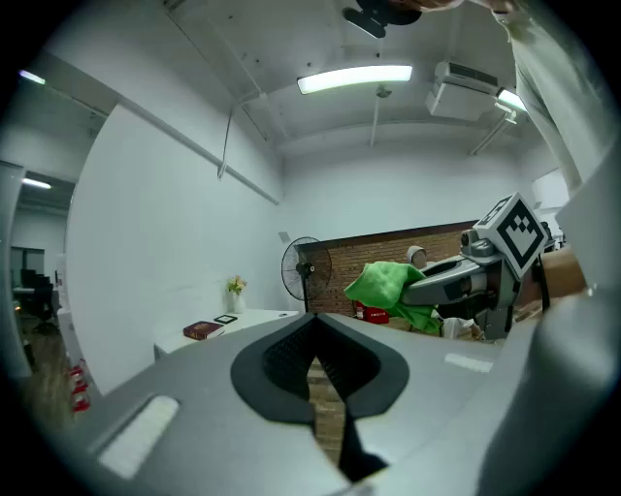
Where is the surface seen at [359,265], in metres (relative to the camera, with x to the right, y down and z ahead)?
(0.785, 0.311, 2.333)

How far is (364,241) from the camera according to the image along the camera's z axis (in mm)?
2327

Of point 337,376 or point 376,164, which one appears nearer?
point 337,376

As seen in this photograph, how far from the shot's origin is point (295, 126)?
182.6cm

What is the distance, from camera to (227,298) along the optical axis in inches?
44.19

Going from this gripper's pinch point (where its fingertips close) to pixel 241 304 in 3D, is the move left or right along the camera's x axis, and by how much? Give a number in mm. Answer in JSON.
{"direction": "left", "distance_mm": 584}

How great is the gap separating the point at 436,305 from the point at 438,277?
3.6cm

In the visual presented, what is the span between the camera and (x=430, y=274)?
0.177 meters

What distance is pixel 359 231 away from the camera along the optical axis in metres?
2.157

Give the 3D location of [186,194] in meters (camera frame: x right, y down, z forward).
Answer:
(-0.882, -0.375, 0.819)

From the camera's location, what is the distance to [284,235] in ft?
7.516

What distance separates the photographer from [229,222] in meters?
1.255

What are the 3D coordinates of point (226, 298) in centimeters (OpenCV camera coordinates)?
(-72.6, 44.4, 111.2)

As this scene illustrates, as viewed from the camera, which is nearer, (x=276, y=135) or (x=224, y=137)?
(x=224, y=137)

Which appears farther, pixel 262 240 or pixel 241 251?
pixel 262 240

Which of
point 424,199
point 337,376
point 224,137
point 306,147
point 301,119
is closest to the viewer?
point 337,376

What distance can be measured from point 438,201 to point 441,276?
265.4cm

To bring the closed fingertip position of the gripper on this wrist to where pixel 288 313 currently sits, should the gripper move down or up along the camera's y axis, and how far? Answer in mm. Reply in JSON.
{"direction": "down", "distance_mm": 455}

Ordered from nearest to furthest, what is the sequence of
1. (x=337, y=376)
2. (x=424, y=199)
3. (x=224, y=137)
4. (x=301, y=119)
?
(x=337, y=376)
(x=224, y=137)
(x=301, y=119)
(x=424, y=199)

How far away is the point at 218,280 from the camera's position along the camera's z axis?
1.067 metres

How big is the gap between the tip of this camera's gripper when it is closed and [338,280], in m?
2.378

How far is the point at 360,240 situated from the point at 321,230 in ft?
2.194

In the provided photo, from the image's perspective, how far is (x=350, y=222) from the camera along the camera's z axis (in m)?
2.182

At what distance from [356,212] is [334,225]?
0.394 m

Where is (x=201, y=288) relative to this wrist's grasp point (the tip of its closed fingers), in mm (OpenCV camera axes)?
(-802, 244, 782)

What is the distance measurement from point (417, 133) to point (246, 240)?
3.133 meters

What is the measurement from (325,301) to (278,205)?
5.944ft
